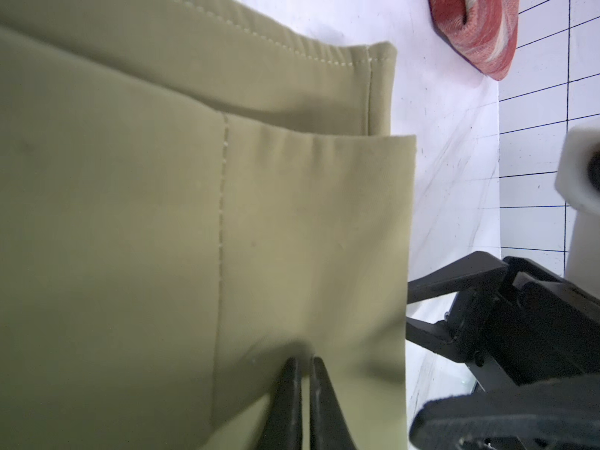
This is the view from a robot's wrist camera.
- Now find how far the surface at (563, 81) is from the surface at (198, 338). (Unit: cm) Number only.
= 68.7
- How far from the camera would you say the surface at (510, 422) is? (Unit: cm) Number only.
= 8.3
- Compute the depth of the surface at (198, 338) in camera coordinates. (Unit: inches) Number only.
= 2.8
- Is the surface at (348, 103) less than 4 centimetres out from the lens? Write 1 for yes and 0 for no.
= 0
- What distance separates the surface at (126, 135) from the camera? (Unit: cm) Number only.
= 5.5
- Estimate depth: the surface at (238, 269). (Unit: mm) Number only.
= 76
